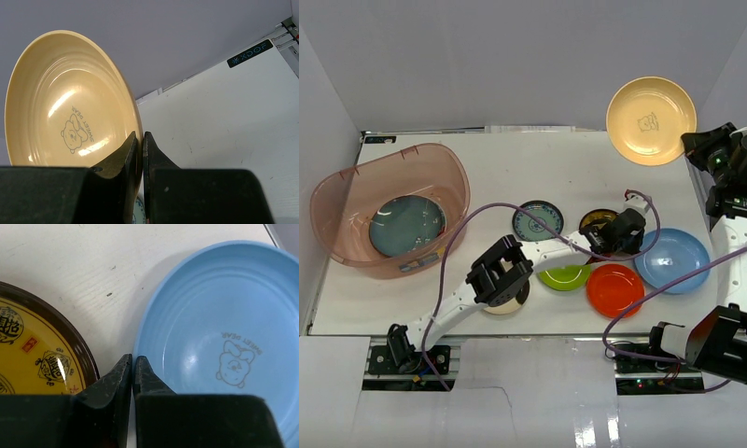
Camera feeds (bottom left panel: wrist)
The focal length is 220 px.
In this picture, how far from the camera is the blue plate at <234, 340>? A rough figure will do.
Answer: Depth: 0.19 m.
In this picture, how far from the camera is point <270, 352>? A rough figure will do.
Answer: Depth: 0.20 m.
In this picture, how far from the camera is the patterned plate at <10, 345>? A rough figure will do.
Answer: Depth: 0.13 m.
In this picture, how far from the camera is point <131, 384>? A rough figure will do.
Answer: Depth: 0.14 m.
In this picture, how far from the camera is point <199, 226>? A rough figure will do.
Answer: Depth: 0.19 m.
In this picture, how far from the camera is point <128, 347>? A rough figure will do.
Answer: Depth: 0.16 m.
